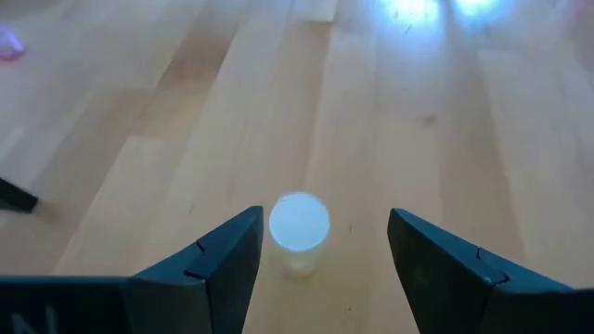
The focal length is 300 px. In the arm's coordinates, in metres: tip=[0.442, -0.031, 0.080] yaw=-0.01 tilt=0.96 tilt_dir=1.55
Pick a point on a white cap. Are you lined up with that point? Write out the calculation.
White cap: pixel (300, 217)
Spot straight below the gripper: (322, 245)
Offset right in the image ≈ -0.010 m
Offset up in the image ≈ 0.012 m
Image right, in the arm's axes = (cos(yaw), sin(yaw)) = (cos(-0.01), sin(-0.01)) = (1.000, -0.010)
Image up, in the arm's axes = (-sin(yaw), cos(yaw)) = (0.010, 1.000)
Move = offset right × image right + offset up × image up = -0.010 × (1.000, -0.010) + 0.012 × (0.010, 1.000) = (-0.010, 0.012) m
Goal = tip + move = (0.442, -0.031) + (-0.010, 0.012) = (0.432, -0.019) m
Distance to move = √((-0.010)² + 0.012²) = 0.016 m
Lined up (within 0.02 m)? 0.016 < 0.02, so yes
